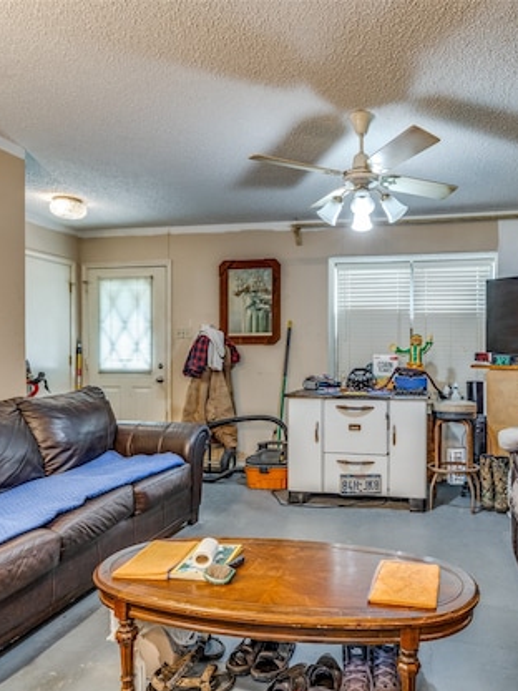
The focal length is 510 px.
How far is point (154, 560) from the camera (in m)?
1.822
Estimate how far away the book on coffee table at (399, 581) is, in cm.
162.6
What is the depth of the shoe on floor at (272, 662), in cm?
185.9
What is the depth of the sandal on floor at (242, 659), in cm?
189.8
